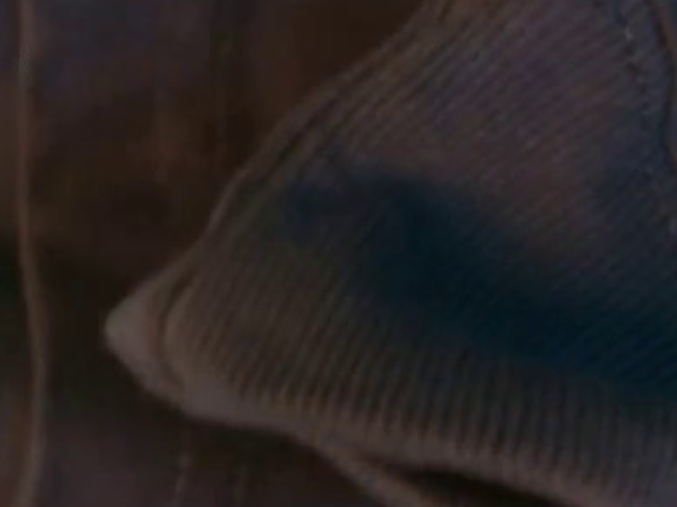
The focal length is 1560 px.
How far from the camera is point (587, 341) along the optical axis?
0.407ft

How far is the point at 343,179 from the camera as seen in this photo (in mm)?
126

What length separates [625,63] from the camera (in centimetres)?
12.6

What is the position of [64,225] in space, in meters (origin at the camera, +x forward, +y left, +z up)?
(0.155, 0.027, 0.003)

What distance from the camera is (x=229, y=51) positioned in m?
0.154

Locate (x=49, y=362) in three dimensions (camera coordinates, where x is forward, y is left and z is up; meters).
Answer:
(0.158, 0.030, -0.011)

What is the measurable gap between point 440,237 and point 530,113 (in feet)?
0.040

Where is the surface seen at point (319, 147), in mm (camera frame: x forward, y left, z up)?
(127, 2, 9)

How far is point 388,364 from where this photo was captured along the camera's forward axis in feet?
0.403

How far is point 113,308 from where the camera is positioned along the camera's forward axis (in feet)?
0.514

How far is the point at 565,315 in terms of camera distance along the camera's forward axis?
0.407ft

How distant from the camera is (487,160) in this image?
12.5 centimetres

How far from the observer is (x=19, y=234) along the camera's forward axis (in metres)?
0.155
